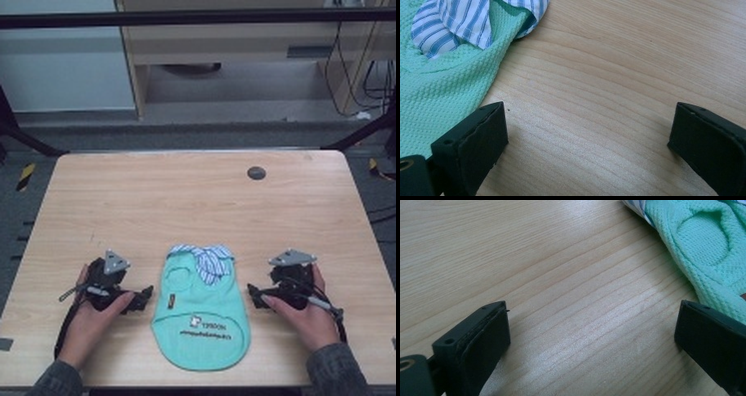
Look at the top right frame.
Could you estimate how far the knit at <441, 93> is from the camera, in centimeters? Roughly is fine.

10 cm.

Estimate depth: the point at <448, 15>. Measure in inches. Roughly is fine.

5 in.

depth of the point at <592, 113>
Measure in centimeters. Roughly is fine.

10 cm.

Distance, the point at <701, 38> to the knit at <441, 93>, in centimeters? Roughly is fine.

18 cm.

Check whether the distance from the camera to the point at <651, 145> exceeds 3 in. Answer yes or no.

Yes.

